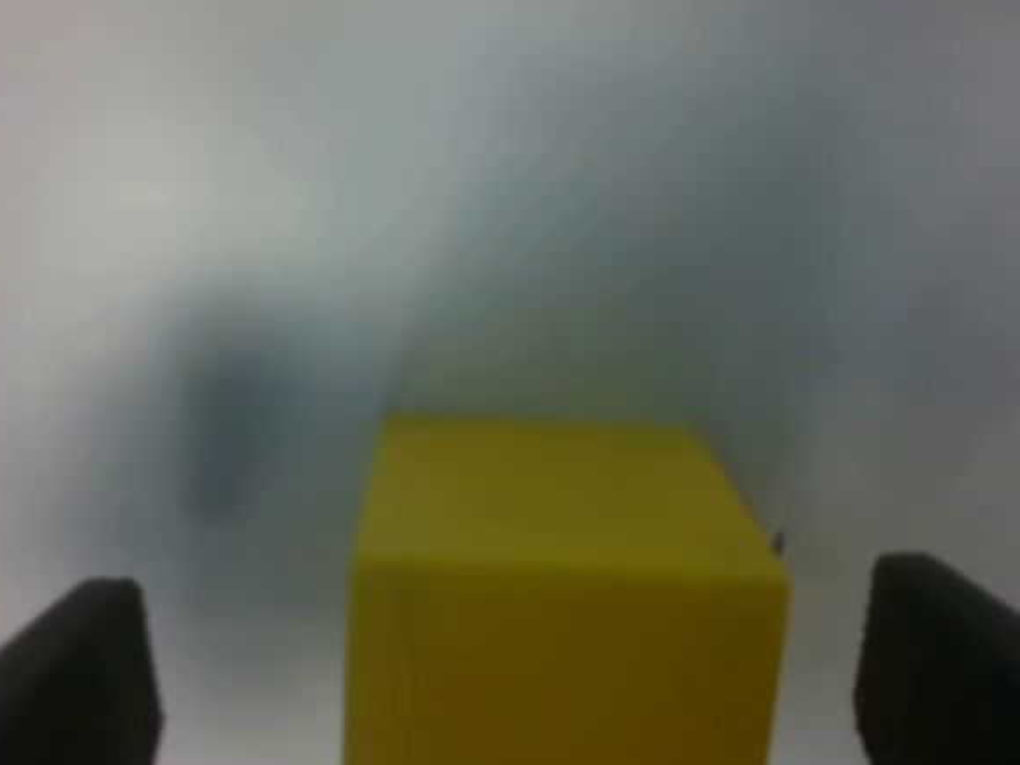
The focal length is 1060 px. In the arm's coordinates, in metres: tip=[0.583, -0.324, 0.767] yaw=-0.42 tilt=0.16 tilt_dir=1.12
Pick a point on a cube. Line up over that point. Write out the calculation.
Cube: at (563, 604)
Spot straight below the gripper: (494, 628)
Error right in the picture ≈ 0.005 m
Error up in the picture ≈ 0.014 m
Picture right, in the arm's axes = (cos(yaw), sin(yaw)) = (cos(-0.42), sin(-0.42)) = (0.913, -0.408)
Picture up, in the arm's axes = (-sin(yaw), cos(yaw)) = (0.408, 0.913)
Move = error right · picture right + error up · picture up = 0.005 · (0.913, -0.408) + 0.014 · (0.408, 0.913) = (0.010, 0.011) m
Goal = tip + move = (0.583, -0.324) + (0.010, 0.011) = (0.593, -0.313) m
Distance to move = √(0.010² + 0.011²) = 0.015 m
Lined up before the move (within 0.02 m)? 0.015 < 0.02, so yes
